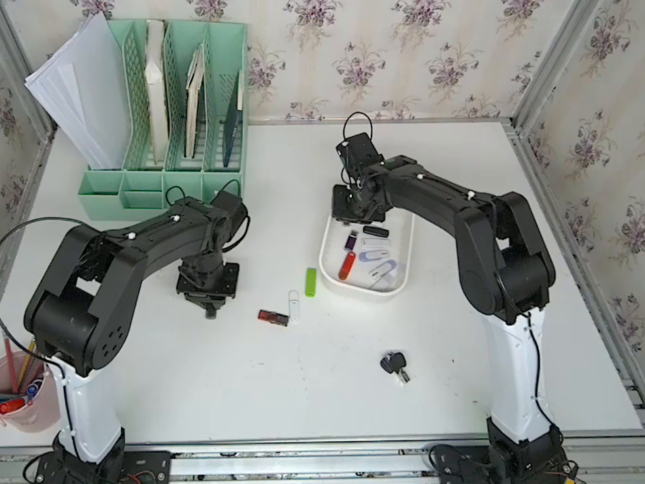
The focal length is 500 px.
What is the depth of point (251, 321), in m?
0.908
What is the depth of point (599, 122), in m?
1.016
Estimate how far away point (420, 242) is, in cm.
101.6
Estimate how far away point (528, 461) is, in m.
0.650
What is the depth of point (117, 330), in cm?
51.0
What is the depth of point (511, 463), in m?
0.655
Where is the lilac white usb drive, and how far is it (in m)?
(390, 267), 0.971 m
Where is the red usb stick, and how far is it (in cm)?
(344, 271), 96.2 cm
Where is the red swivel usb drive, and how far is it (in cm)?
(278, 318), 90.5 cm
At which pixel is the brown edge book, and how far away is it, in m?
(194, 92), 1.000 m
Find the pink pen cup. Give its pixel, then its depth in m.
(20, 392), 0.773 m
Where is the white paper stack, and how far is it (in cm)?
(86, 85), 96.2 cm
